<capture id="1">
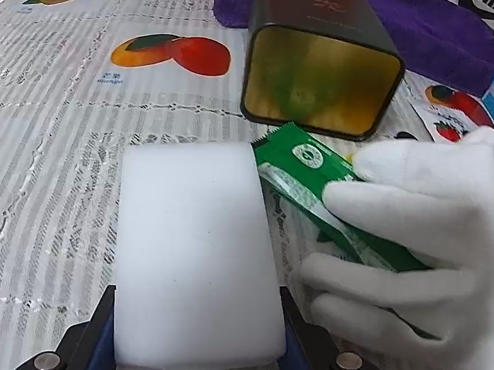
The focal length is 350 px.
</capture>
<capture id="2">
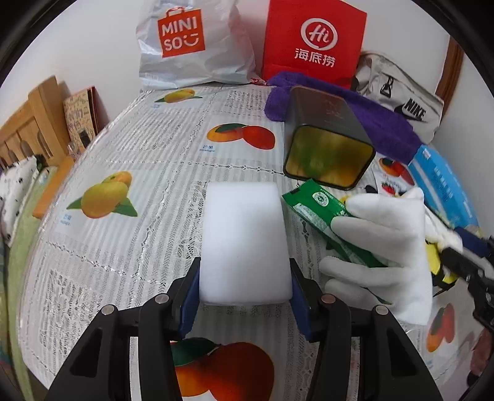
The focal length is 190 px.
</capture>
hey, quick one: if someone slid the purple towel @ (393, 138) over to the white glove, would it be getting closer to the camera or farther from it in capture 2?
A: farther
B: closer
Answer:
B
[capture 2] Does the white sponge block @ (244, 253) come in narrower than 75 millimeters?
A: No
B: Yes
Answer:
B
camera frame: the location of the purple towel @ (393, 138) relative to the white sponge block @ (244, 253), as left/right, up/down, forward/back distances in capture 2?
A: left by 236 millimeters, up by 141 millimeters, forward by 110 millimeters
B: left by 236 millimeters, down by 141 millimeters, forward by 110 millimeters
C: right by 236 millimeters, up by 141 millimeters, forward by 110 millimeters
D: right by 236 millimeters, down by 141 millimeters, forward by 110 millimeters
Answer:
C
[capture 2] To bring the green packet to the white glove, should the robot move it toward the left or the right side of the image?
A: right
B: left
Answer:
A
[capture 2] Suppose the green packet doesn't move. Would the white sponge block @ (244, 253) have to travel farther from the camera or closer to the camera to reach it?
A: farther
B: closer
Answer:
A
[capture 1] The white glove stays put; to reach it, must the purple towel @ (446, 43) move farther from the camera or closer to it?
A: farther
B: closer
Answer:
B
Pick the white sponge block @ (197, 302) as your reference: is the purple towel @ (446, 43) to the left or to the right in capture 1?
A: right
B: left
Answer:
A
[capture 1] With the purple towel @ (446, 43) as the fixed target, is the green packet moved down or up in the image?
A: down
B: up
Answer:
B
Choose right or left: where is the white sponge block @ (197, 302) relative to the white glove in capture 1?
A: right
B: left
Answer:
B
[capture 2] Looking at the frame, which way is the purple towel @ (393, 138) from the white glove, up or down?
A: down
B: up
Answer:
B
